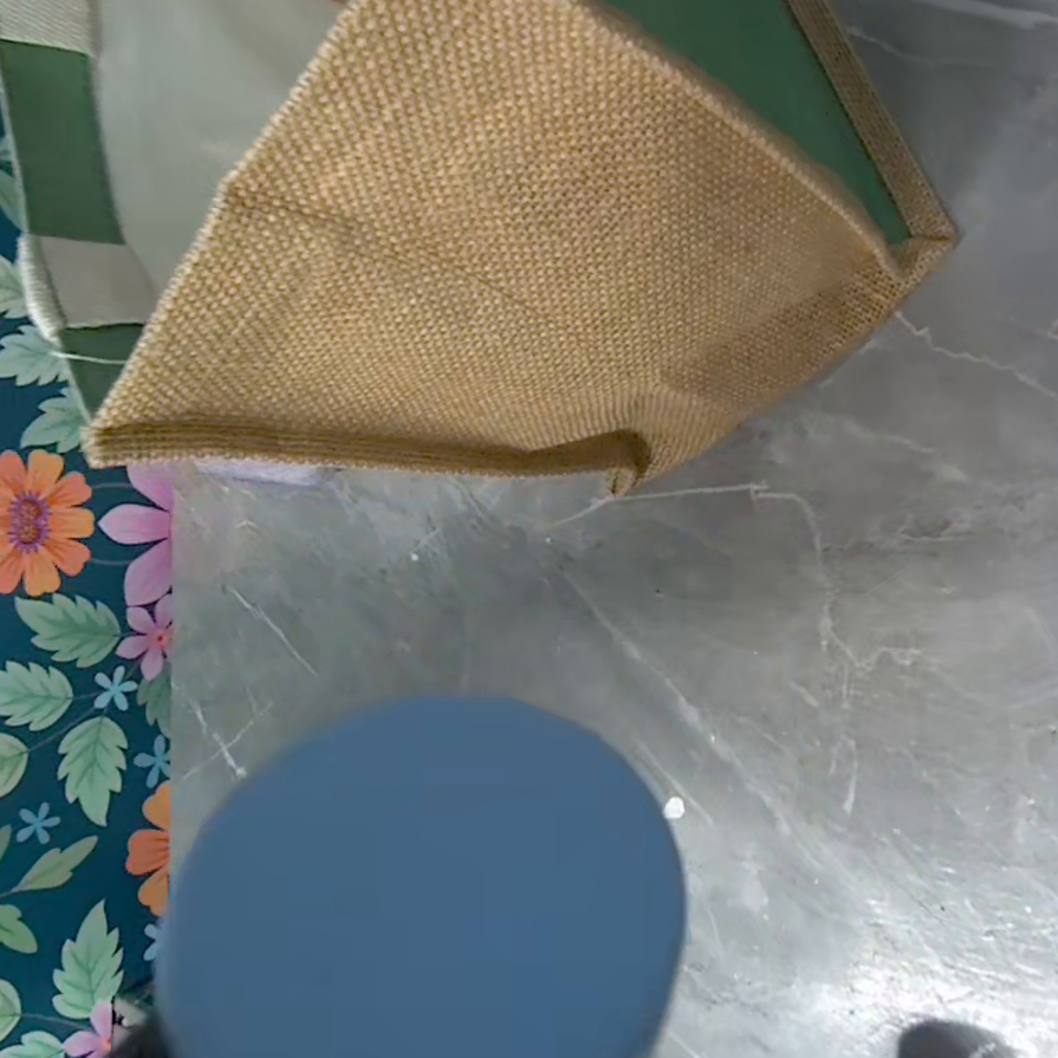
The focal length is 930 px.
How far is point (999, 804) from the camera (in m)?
0.330
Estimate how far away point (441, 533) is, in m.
0.528
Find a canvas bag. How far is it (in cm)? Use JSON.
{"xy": [474, 180], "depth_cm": 24.1}
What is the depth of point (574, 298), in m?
0.282
